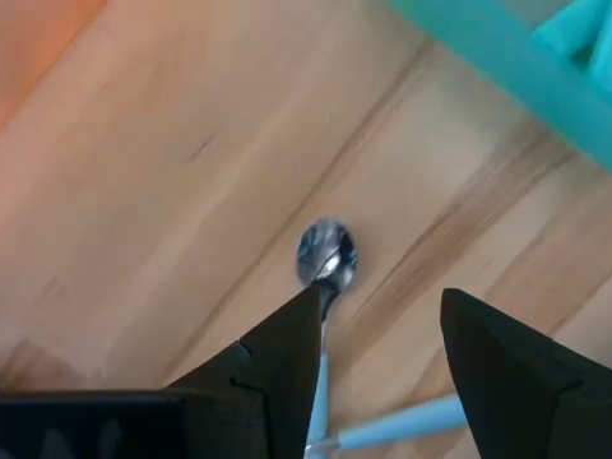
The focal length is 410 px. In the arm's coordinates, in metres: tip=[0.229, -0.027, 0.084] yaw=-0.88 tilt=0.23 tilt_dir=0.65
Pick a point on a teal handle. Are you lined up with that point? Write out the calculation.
Teal handle: at (434, 416)
Spot straight below the gripper: (365, 249)
Error right in the image ≈ 0.034 m
Error up in the image ≈ -0.084 m
Image right, in the arm's axes = (cos(yaw), sin(yaw)) = (cos(-0.88), sin(-0.88)) = (0.637, -0.771)
Image up, in the arm's axes = (-sin(yaw), cos(yaw)) = (0.771, 0.637)
Move = error right * image right + error up * image up = 0.034 * (0.637, -0.771) + (-0.084) * (0.771, 0.637) = (-0.043, -0.080) m
Target = tip + move = (0.229, -0.027) + (-0.043, -0.080) = (0.186, -0.107) m
Distance to move = sqrt((-0.043)^2 + (-0.080)^2) = 0.091 m
Lined up (within 0.02 m)? 0.091 >= 0.02, so no
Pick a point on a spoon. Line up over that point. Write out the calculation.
Spoon: at (325, 253)
Spot straight below the gripper: (365, 249)
Error right in the image ≈ -0.019 m
Error up in the image ≈ 0.000 m
Image right, in the arm's axes = (cos(yaw), sin(yaw)) = (cos(-0.88), sin(-0.88)) = (0.637, -0.771)
Image up, in the arm's axes = (-sin(yaw), cos(yaw)) = (0.771, 0.637)
Move = error right * image right + error up * image up = -0.019 * (0.637, -0.771) + 0.000 * (0.771, 0.637) = (-0.012, 0.015) m
Target = tip + move = (0.229, -0.027) + (-0.012, 0.015) = (0.217, -0.012) m
Distance to move = sqrt((-0.012)^2 + 0.015^2) = 0.019 m
Lined up before moving (within 0.02 m)? 0.019 < 0.02, so yes
